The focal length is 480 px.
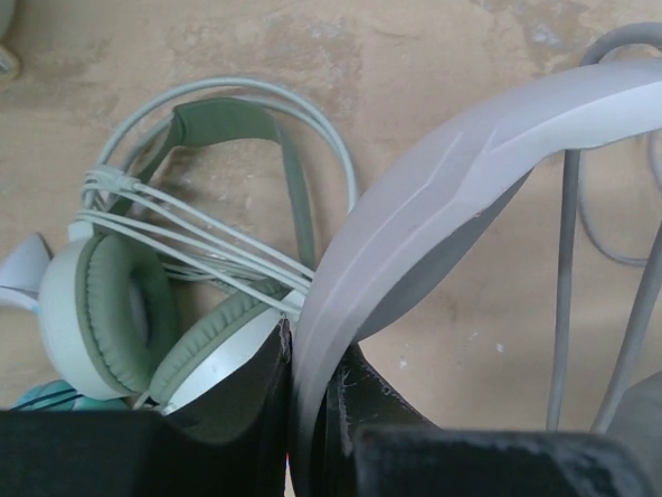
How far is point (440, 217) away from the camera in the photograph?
9.0 centimetres

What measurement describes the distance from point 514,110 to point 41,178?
36.4cm

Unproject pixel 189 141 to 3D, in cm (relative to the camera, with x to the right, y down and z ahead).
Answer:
(-9.9, -7.5, 33.9)

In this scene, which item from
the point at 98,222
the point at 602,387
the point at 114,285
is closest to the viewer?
the point at 114,285

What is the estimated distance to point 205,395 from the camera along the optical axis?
3.56 inches

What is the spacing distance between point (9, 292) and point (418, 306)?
27.8 centimetres

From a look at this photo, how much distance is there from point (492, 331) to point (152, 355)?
0.761ft

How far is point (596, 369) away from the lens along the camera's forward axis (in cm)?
34.5

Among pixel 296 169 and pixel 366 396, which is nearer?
pixel 366 396

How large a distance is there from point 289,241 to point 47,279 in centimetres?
15.3

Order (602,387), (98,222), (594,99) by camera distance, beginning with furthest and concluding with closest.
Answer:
(602,387) → (98,222) → (594,99)

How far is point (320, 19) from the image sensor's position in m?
0.358

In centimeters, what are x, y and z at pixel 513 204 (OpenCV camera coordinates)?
(13.5, -3.3, 35.1)

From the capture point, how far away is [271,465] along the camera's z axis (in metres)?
0.092

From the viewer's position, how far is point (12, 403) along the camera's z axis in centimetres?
35.0

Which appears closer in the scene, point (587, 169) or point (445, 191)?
point (445, 191)

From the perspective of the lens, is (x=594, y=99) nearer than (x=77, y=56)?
Yes

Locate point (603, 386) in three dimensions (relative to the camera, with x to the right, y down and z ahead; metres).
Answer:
(0.200, 0.102, 0.344)

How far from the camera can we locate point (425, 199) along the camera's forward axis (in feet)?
0.302

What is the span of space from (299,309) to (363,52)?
0.202 metres

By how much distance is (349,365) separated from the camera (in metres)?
0.108

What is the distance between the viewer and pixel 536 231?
35.0 cm

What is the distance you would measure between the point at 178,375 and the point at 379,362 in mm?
149
